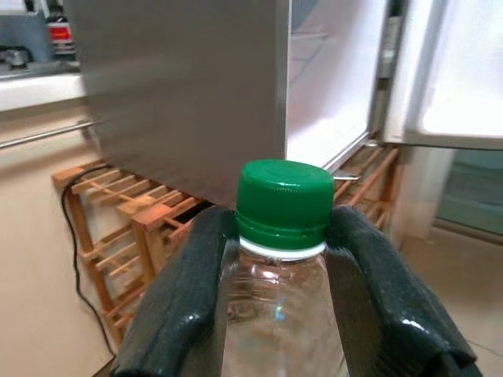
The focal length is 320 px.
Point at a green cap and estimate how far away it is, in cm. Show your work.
Location: (284, 195)
Opposite edges: (237, 198), (329, 211)
Apparent size = sqrt((329 - 237)^2 + (211 - 198)^2) = 93 px
Real size: about 2.5 cm
Distance from the camera = focal length * real size / apparent size = 320 * 2.5 / 93 = 8.6 cm
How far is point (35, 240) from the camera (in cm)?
57.4
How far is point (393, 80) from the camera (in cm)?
59.3
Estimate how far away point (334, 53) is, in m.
0.633
